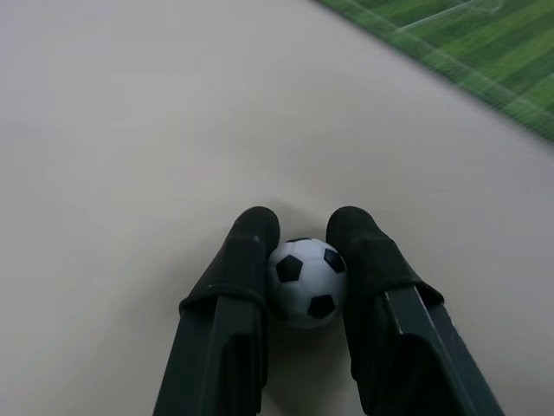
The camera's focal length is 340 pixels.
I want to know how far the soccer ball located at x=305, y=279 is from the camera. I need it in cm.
Approx. 7.5 centimeters.
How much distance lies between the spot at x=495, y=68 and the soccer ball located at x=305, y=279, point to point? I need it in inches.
Approx. 7.1 inches.
